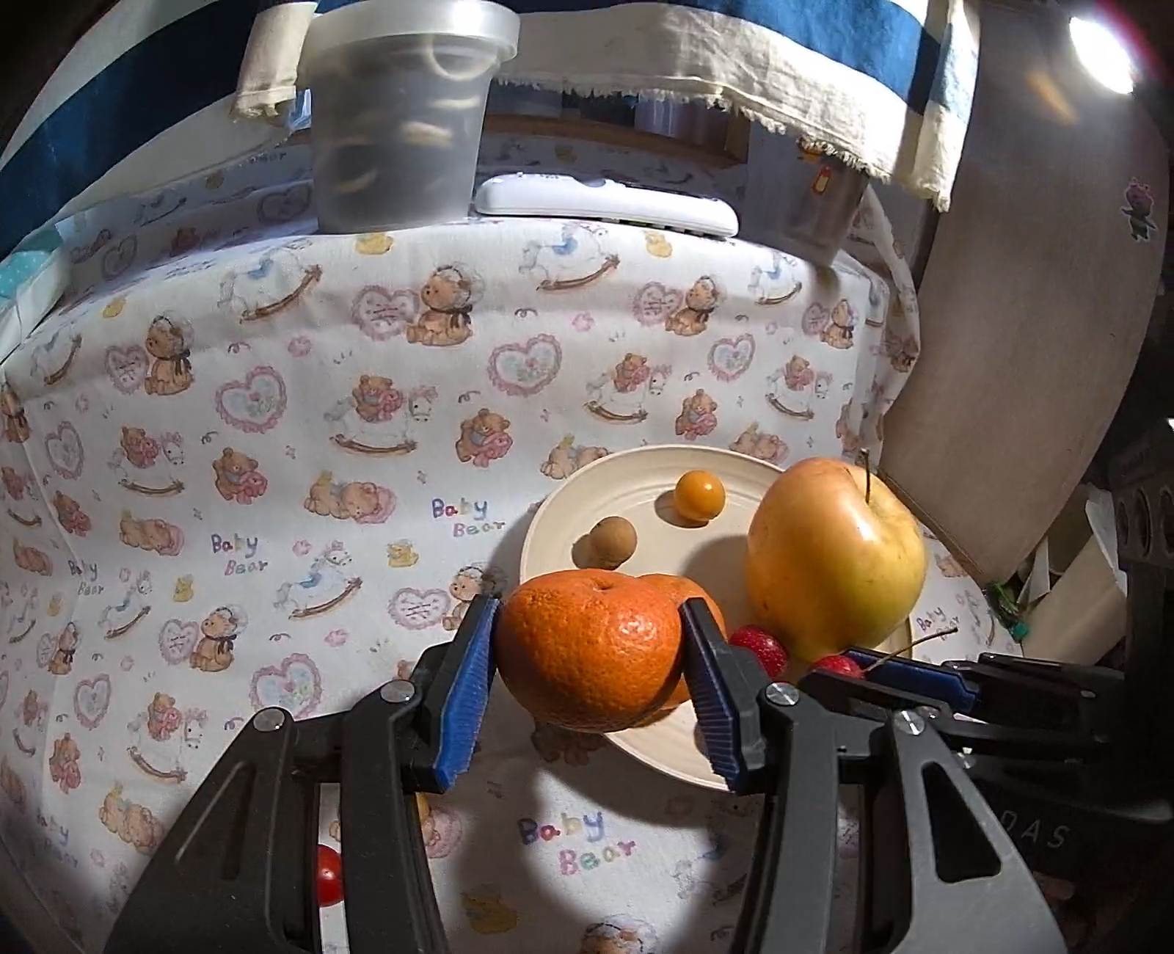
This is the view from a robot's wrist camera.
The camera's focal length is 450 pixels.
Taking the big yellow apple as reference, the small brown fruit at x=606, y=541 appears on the left side in the photo.
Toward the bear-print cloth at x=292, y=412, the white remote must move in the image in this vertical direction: down.
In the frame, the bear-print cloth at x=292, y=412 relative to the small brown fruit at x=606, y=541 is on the left.
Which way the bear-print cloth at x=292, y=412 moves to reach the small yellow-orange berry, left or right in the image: right.
